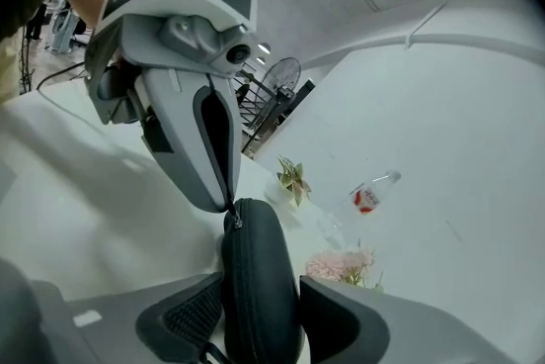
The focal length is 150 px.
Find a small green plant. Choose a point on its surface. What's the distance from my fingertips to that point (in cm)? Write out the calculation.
Where the fingertips would meet: at (252, 273), depth ≈ 10.7 cm
Small green plant: at (292, 181), depth ≈ 24.5 cm
Forward = object depth − fingertip depth = 24.5 − 10.7 = 13.8 cm
Right of the fingertips ≈ 6.0 cm
Down from the fingertips ≈ -9.1 cm
Straight-line distance = √(forward² + right² + down²) = √(13.8² + 6.0² + (-9.1)²) = 17.6 cm
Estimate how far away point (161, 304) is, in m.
0.053
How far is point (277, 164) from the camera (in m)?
1.342
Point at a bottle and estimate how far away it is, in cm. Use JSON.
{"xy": [364, 199], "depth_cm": 27.9}
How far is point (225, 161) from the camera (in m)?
0.116
